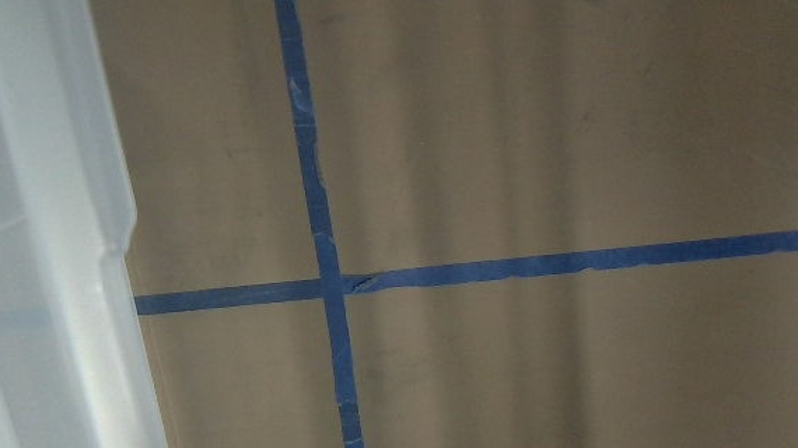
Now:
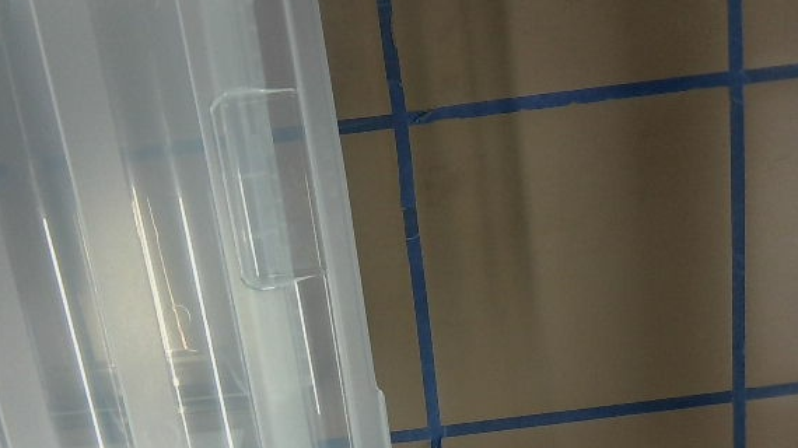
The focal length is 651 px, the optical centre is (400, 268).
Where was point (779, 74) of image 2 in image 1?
out of view
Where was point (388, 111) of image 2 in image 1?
[314, 274]
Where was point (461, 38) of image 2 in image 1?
[420, 175]
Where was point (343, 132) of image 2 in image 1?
[250, 303]
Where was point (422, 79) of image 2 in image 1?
[362, 231]
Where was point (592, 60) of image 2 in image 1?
[620, 209]
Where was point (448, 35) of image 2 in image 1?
[401, 171]
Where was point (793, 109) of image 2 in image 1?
out of view
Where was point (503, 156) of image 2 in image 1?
[482, 338]
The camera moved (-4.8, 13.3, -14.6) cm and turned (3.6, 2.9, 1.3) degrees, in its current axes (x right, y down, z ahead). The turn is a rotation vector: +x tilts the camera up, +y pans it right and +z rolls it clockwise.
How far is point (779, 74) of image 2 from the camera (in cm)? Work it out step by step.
In image 1: out of view, so can't triangulate
Estimated depth ~ 45.2 cm
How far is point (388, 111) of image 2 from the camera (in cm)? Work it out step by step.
In image 1: (314, 274)
Lens distortion: small
With the camera's turn undone = (314, 274) rotated by (-3.6, -2.9, -1.3) degrees = (281, 318)
Shift in y = 318 - 111 = 207 px
Pixels from centre = 318 - 268 = 50 px
Depth = (focal length * move down - pixels from centre * move ahead) / shift = (651 * 13.3 - 50 * (-14.6)) / 207 = (8658.3 - (-730)) / 207 = 9388.3 / 207 = 45.4 cm
